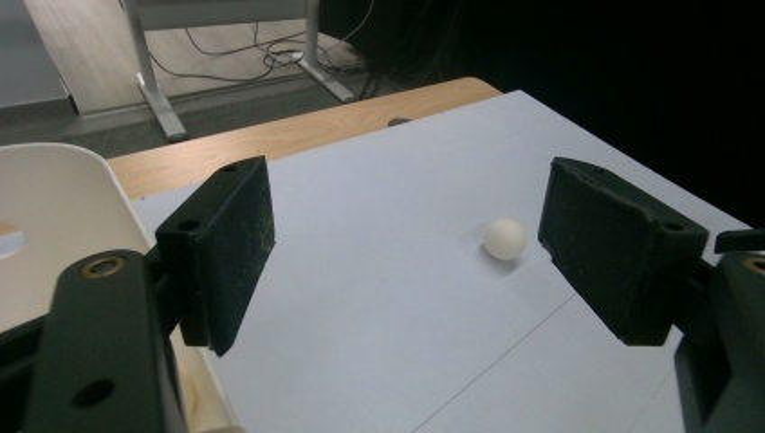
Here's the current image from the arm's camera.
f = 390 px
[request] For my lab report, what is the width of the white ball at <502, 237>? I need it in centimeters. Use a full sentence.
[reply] A gripper closing on the white ball at <502, 237> needs an opening of about 3.8 cm.
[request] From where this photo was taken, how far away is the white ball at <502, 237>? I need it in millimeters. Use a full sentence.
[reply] The white ball at <502, 237> is at a depth of 362 mm.
